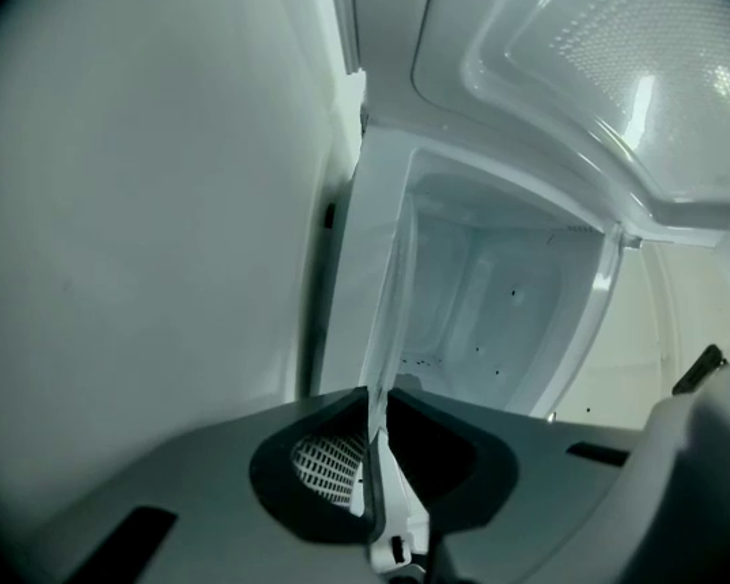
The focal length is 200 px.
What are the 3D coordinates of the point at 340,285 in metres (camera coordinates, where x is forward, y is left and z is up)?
(0.110, 0.013, 0.003)

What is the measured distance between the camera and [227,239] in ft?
0.191

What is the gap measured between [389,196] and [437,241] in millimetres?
280

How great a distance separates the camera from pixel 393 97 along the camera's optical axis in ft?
0.212

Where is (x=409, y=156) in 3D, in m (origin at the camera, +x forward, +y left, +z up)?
(0.091, -0.022, 0.069)

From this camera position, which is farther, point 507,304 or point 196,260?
point 507,304

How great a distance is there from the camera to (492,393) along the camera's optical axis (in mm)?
232

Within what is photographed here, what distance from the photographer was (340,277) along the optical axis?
0.109m

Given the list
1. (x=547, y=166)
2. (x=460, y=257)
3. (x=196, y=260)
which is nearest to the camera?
(x=196, y=260)

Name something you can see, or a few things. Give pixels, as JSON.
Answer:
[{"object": "clear glass turntable plate", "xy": [388, 318]}]

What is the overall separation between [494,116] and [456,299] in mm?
349

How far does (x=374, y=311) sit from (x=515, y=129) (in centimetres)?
11.3

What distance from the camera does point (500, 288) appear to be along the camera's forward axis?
0.892 feet

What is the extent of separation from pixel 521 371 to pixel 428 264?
23.2cm

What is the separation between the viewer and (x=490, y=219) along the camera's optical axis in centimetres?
25.0

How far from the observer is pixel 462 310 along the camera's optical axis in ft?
1.175

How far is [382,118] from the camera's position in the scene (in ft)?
0.265

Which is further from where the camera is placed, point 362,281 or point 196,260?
point 362,281
